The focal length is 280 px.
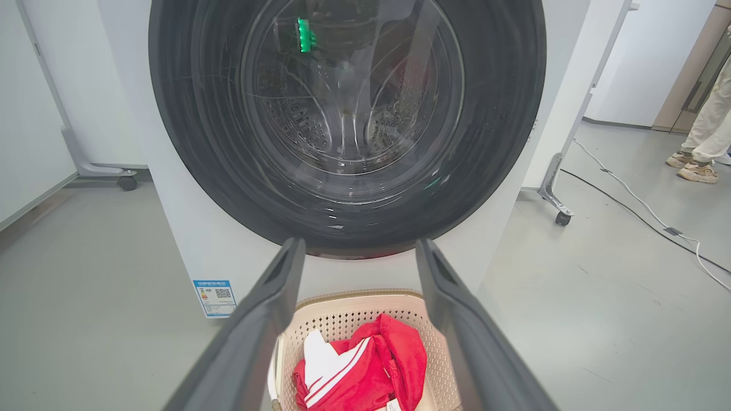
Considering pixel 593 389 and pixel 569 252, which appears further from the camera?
pixel 569 252

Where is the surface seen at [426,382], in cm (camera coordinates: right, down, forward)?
(9.7, 28.9, 44.4)

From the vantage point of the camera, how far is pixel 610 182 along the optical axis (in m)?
1.399

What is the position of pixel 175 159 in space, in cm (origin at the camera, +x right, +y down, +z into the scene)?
(-25.1, -5.6, 36.3)

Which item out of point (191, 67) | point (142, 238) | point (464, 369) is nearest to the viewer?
point (464, 369)

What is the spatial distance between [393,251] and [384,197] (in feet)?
0.279

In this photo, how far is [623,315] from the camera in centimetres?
66.1

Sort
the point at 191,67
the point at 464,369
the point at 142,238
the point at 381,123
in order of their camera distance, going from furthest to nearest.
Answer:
the point at 142,238 > the point at 381,123 > the point at 191,67 > the point at 464,369

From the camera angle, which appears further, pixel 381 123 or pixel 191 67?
pixel 381 123

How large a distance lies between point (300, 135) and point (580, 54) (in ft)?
3.088

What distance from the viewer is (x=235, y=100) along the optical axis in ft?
1.111

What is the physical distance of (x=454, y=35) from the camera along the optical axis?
32.7 cm

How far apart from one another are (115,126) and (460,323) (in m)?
1.089

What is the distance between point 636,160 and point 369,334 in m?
2.285

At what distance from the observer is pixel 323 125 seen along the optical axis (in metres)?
0.399

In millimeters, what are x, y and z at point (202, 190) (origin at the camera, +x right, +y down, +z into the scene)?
(-229, -16, 389)

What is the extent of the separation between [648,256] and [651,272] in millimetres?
99

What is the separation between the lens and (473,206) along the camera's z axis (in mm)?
397

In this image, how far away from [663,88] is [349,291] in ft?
12.232

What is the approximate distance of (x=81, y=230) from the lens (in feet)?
2.374

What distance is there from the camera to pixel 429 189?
0.398 m

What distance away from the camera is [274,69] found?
343 mm

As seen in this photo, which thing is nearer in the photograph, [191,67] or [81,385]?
[191,67]
